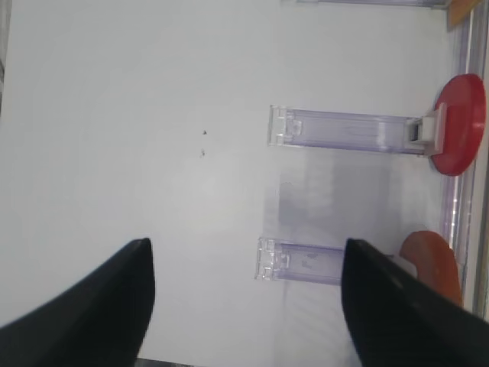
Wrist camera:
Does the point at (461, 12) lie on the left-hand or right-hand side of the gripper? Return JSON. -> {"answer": "right"}
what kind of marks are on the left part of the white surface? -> a few tiny dark specks
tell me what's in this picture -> a white surface with clear plastic strips on it, some rounded reddish pieces along the right side, and two dark blurry gripper tips at the bottom.
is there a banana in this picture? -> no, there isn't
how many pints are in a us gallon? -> there are 8 pints in a us gallon.
